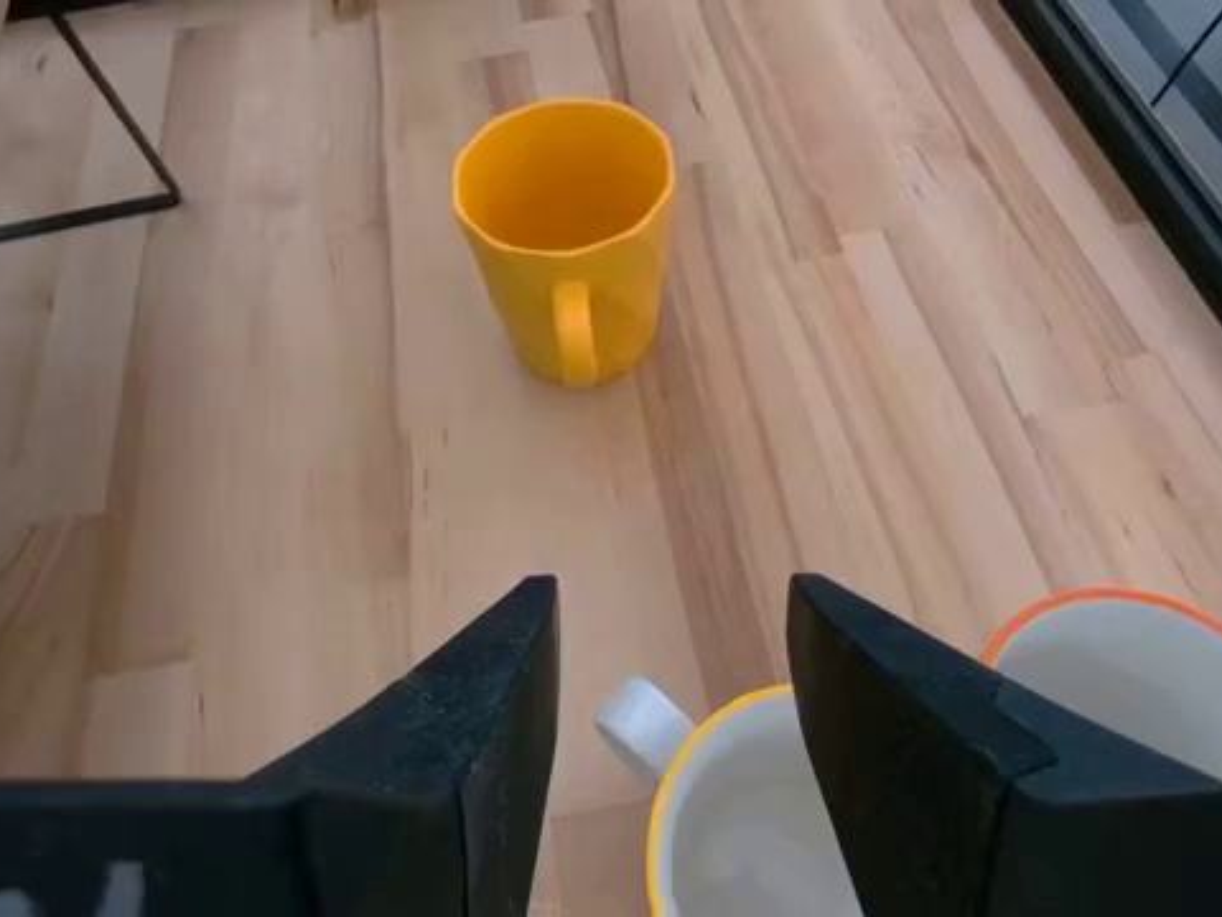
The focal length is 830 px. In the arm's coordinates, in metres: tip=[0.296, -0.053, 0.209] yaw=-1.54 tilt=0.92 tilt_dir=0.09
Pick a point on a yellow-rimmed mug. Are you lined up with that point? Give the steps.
Yellow-rimmed mug: at (752, 816)
Where the gripper would land if it went straight down: (680, 780)
Gap right in the picture ≈ 0.026 m
Gap up in the picture ≈ 0.007 m (measured in the arm's xy plane; from this camera angle, the point appears below the landing spot)
Picture right, in the arm's axes = (cos(yaw), sin(yaw)) = (cos(-1.54), sin(-1.54)) = (0.031, -1.000)
Picture up, in the arm's axes = (-sin(yaw), cos(yaw)) = (1.000, 0.031)
Move = gap right · picture right + gap up · picture up = 0.026 · (0.031, -1.000) + 0.007 · (1.000, 0.031) = (0.008, -0.026) m
Target = tip + move = (0.296, -0.053) + (0.008, -0.026) = (0.304, -0.079) m
Length of the move = √(0.008² + (-0.026)²) = 0.027 m
Lined up (within 0.02 m)? 0.027 ≥ 0.02, so no
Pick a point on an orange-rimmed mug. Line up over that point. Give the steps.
Orange-rimmed mug: at (1157, 719)
Where the gripper would land if it went straight down: (680, 780)
Gap right in the picture ≈ 0.139 m
Gap up in the picture ≈ 0.022 m
Picture right, in the arm's axes = (cos(yaw), sin(yaw)) = (cos(-1.54), sin(-1.54)) = (0.031, -1.000)
Picture up, in the arm's axes = (-sin(yaw), cos(yaw)) = (1.000, 0.031)
Move = gap right · picture right + gap up · picture up = 0.139 · (0.031, -1.000) + 0.022 · (1.000, 0.031) = (0.026, -0.138) m
Target = tip + move = (0.296, -0.053) + (0.026, -0.138) = (0.322, -0.191) m
Length of the move = √(0.026² + (-0.138)²) = 0.140 m
Lined up before the move (within 0.02 m)? 0.140 ≥ 0.02, so no
